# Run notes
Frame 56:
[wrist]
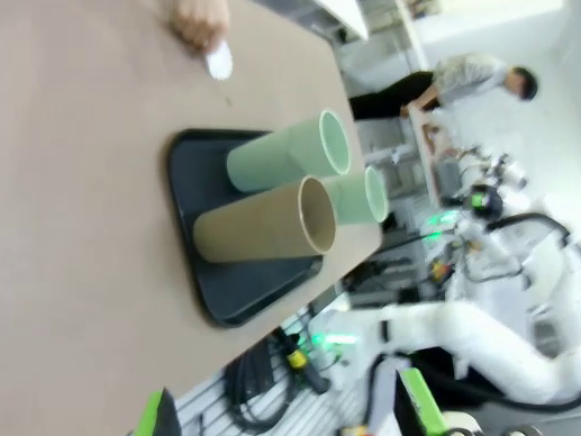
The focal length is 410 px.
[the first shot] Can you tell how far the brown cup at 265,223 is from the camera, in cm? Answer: 42
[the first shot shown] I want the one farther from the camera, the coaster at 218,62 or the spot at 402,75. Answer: spot at 402,75
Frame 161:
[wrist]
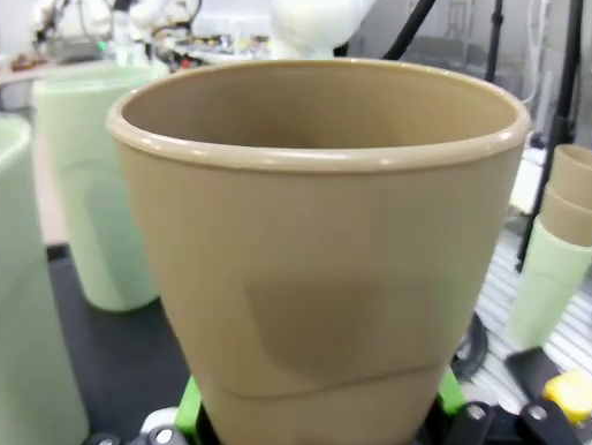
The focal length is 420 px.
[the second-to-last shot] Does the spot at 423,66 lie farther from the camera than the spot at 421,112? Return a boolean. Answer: true
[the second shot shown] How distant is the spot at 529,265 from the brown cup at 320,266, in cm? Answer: 48
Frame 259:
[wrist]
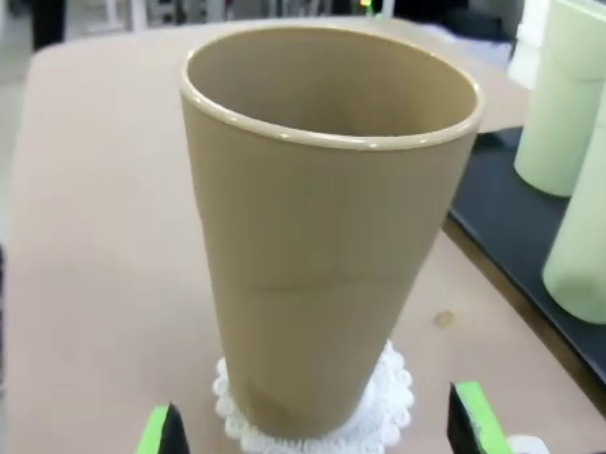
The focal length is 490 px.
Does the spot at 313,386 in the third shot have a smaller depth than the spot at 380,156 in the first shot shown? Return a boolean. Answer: true
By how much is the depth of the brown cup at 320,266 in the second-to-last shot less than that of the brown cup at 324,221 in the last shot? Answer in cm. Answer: 6
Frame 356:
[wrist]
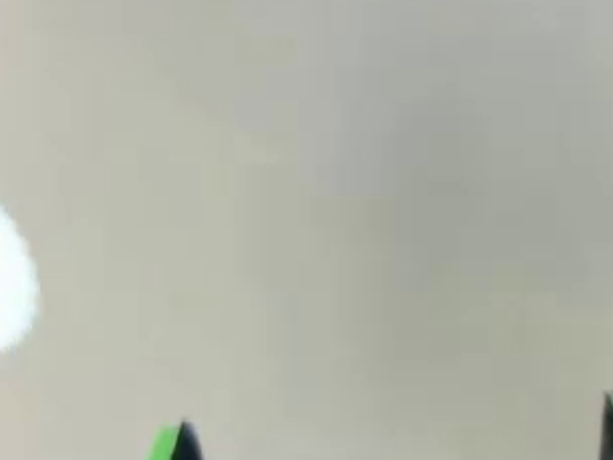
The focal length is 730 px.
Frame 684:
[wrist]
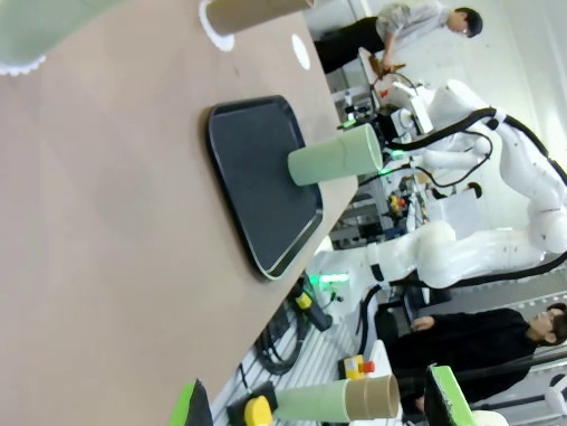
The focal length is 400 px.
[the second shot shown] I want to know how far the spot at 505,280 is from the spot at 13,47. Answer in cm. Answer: 490
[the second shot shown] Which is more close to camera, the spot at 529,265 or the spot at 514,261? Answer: spot at 529,265
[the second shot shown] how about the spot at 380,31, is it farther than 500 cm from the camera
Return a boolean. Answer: false
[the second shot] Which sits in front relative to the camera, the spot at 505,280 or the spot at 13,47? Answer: spot at 505,280
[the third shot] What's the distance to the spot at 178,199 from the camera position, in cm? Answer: 34
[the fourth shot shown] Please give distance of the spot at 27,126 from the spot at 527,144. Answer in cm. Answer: 23
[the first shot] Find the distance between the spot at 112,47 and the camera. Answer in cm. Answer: 43
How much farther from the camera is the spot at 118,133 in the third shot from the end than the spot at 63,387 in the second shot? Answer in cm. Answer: 25
